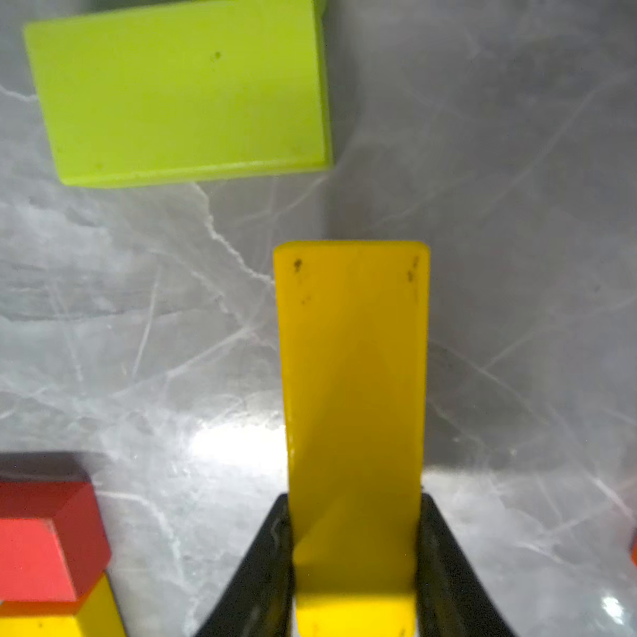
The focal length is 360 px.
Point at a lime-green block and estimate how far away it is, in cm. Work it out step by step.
Position in the image: (181, 91)
Edges: (40, 102), (325, 80)
Apparent size = sqrt((325 - 40)^2 + (102 - 80)^2) = 286 px
Actual size: about 6.1 cm
Distance from the camera = focal length * actual size / apparent size = 360 * 6.1 / 286 = 7.7 cm
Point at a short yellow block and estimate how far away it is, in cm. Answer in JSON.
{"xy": [22, 613], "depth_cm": 11.3}
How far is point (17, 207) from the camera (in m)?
0.096
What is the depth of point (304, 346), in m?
0.068
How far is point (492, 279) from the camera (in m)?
0.093
